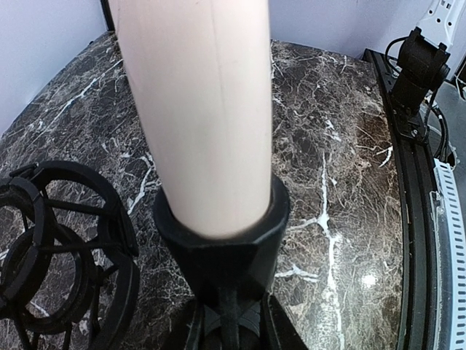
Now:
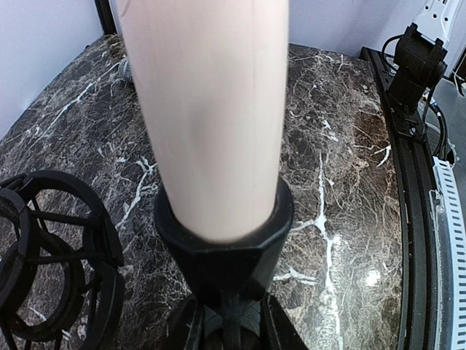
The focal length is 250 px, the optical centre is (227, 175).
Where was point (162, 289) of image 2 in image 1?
[166, 285]
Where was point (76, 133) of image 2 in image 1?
[79, 128]
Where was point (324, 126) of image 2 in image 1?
[327, 126]
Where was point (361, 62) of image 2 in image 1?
[364, 64]
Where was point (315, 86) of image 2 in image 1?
[319, 86]
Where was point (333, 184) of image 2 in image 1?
[335, 183]
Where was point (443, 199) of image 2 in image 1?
[443, 200]
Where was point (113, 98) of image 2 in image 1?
[118, 93]
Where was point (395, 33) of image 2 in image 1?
[397, 36]
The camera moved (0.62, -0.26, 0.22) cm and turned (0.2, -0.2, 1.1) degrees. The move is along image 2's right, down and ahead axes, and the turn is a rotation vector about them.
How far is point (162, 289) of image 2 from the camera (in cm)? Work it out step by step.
Same point in image 1: (166, 285)
Lens distortion: too large to triangulate
Estimated depth ~ 22.9 cm
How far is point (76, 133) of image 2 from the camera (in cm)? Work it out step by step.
Same point in image 1: (79, 128)
Lens distortion: too large to triangulate
Estimated depth ~ 35.4 cm
